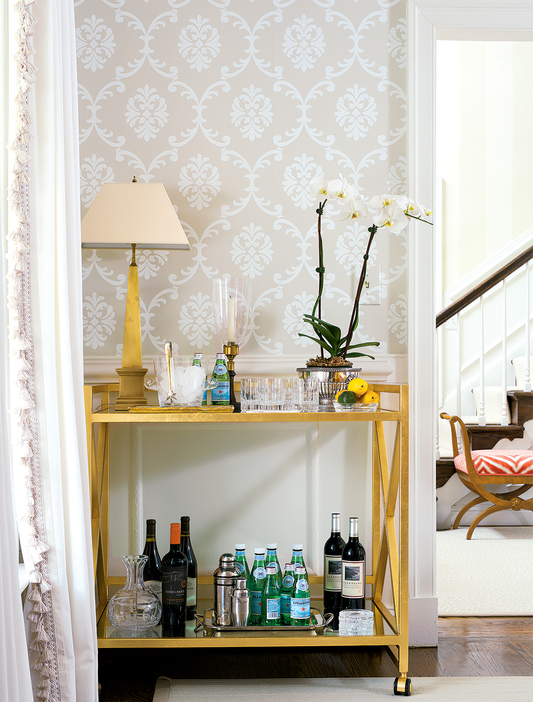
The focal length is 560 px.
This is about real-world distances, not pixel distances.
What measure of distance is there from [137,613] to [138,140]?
5.04ft

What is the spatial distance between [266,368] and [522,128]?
12.5ft

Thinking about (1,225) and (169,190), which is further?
(169,190)

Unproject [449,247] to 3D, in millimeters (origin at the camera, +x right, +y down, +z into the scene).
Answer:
(1495, -844, 4582)

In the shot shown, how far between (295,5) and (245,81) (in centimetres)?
32

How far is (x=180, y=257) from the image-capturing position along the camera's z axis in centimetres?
198

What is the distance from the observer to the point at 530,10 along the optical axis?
202 cm

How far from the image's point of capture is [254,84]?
197 centimetres

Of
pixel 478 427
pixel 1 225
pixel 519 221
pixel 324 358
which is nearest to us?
pixel 1 225

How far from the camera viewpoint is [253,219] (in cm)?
198

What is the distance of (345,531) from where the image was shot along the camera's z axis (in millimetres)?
1986

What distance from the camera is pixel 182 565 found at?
166 cm

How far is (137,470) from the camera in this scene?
1942 mm

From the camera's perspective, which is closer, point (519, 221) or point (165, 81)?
point (165, 81)

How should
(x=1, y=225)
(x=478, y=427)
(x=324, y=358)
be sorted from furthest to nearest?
(x=478, y=427), (x=324, y=358), (x=1, y=225)

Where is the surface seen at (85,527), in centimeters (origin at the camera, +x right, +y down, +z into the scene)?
(-40, 39, 125)

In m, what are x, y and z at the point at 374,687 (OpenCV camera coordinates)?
(0.32, 0.99, 1.65)

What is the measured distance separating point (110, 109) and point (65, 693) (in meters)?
1.75

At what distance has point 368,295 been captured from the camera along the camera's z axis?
6.56 feet

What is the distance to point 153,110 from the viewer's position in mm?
1961

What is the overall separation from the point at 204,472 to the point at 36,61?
1327 mm

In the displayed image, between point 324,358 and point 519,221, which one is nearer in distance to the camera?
point 324,358

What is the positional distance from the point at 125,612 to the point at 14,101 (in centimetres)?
136
